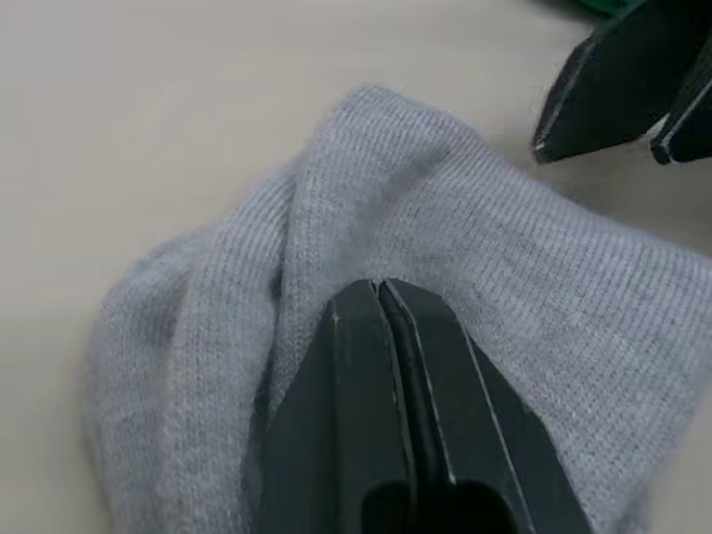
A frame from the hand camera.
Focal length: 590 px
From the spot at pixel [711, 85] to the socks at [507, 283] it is 5.0 centimeters.
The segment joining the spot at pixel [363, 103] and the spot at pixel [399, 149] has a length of 1.2 centimeters.
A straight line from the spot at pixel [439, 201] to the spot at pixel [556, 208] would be 2.2 centimeters long.
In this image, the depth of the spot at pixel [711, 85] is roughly 10.5 centimeters.
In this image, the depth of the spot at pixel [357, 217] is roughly 10.6 centimeters.
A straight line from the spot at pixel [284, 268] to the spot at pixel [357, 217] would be 1.8 centimeters long.
